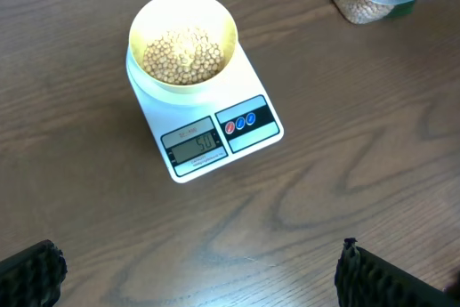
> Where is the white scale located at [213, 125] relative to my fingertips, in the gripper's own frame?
0.013 m right, then 0.045 m down, then 0.268 m forward
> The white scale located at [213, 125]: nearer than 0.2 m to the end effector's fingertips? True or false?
false
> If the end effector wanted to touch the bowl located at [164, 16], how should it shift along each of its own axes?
0.047 m left, then 0.075 m up, then 0.313 m forward
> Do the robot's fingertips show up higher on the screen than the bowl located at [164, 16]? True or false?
false
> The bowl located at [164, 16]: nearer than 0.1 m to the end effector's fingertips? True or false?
false
